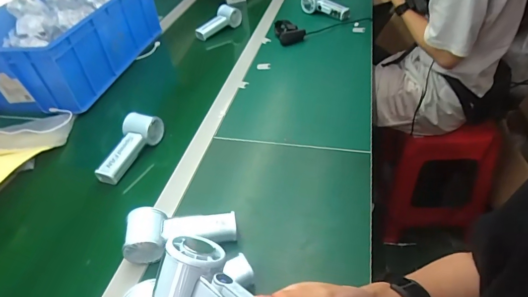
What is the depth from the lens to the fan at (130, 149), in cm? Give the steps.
Opposite edges: (150, 115), (111, 184)
Real span parallel to the image plane ≈ 14.7 cm
Span in pixels = √((150 − 111)² + (184 − 115)²) = 79 px
Focal length ≈ 350 px
Distance = focal length × real span / span in pixels = 350 × 14.7 / 79 = 65.1 cm
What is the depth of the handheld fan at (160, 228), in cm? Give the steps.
Opposite edges: (125, 234), (237, 234)
Real span parallel to the image plane ≈ 15.5 cm
Span in pixels = 237 − 125 = 112 px
Distance = focal length × real span / span in pixels = 350 × 15.5 / 112 = 48.4 cm
